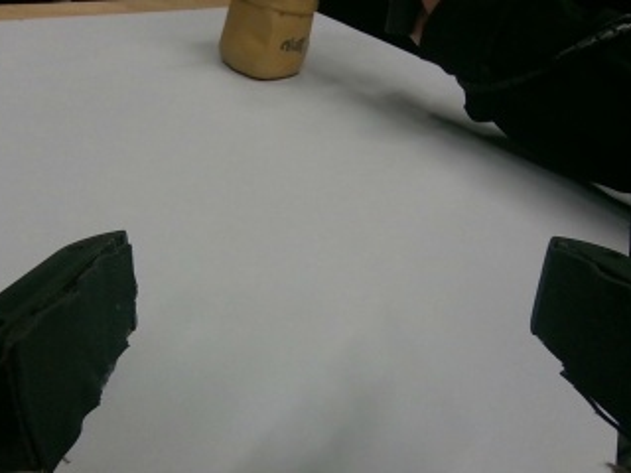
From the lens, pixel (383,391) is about 6.9 inches away.
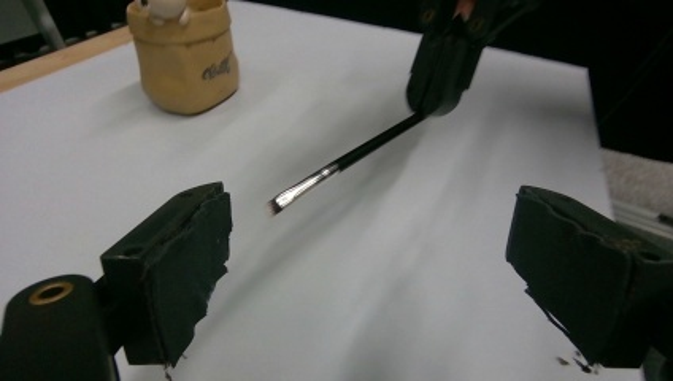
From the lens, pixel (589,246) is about 2.7 inches away.
